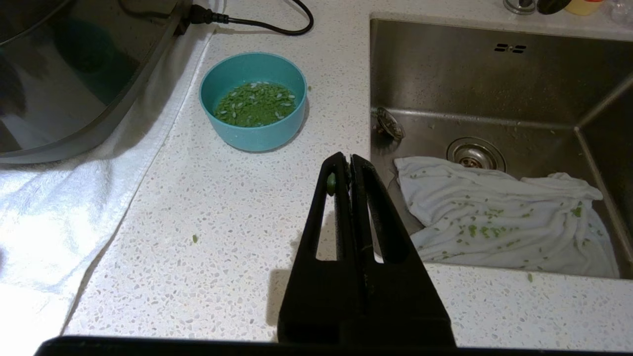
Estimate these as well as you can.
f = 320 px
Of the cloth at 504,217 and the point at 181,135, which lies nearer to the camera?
It looks like the point at 181,135 is nearer.

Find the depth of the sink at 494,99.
The sink at 494,99 sits about 56.1 centimetres away.

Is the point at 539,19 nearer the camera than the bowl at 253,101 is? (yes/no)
no

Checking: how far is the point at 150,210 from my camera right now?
I'd say 29.6 centimetres.

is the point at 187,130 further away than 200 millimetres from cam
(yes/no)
yes

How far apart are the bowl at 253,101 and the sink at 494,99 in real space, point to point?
It's about 44.1 centimetres.

